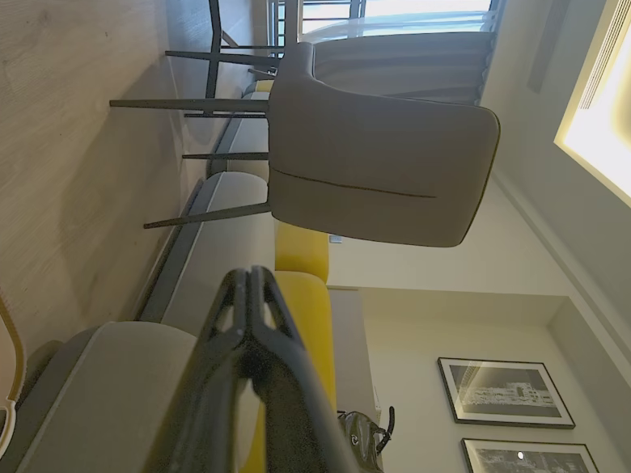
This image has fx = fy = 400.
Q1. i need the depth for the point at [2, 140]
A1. Estimated at 57.5 centimetres.

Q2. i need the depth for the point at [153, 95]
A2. Estimated at 118.6 centimetres.

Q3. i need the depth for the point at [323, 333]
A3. Estimated at 200.2 centimetres.

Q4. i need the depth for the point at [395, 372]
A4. Estimated at 255.9 centimetres.

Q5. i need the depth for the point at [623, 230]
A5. Estimated at 257.2 centimetres.

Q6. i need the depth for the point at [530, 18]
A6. Estimated at 332.7 centimetres.

